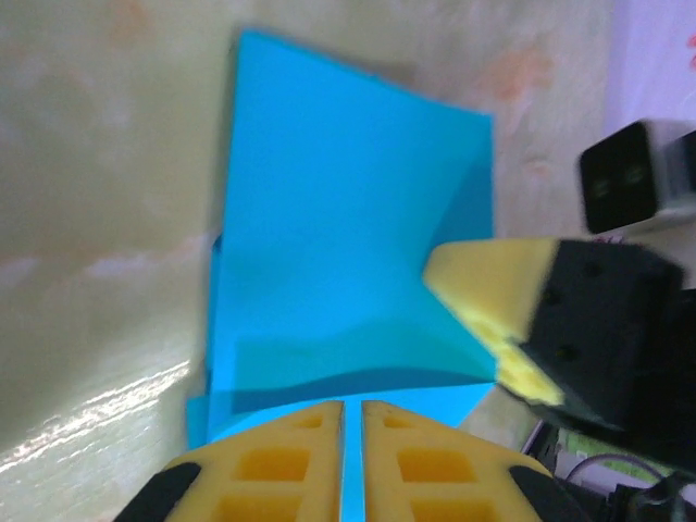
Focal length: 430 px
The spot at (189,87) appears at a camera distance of 0.11 m.
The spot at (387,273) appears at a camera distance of 0.14 m.
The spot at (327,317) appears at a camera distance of 0.13 m.
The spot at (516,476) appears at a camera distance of 0.06 m.
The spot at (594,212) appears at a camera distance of 0.19 m.
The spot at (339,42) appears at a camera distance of 0.15 m.
